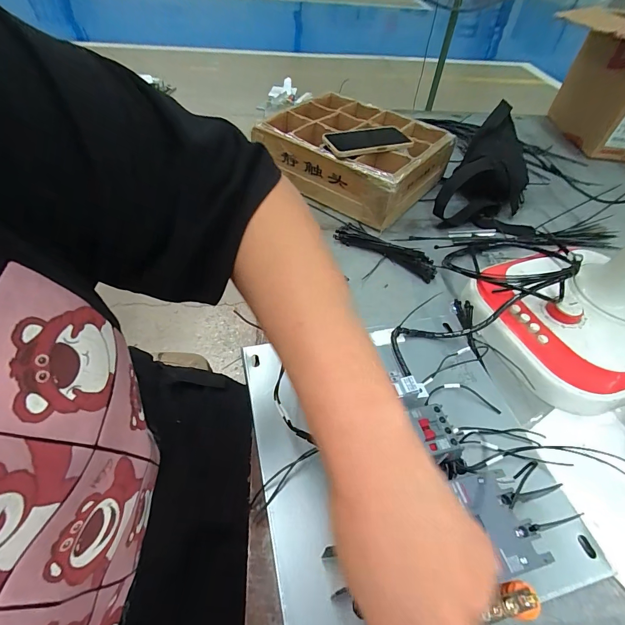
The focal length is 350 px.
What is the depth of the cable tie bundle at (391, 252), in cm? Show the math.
Edge pixels: (339, 227), (436, 273)
Physical size ≈ 18.8 cm
Apparent size = √((436 − 339)² + (273 − 227)²) = 107 px
Depth = focal length × physical size ÷ apparent size = 350 × 18.8 ÷ 107 = 61.5 cm
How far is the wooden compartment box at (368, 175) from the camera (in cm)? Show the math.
Edge pixels: (269, 118), (431, 190)
Physical size ≈ 38.5 cm
Apparent size = √((431 − 269)² + (190 − 118)²) = 177 px
Depth = focal length × physical size ÷ apparent size = 350 × 38.5 ÷ 177 = 76.1 cm
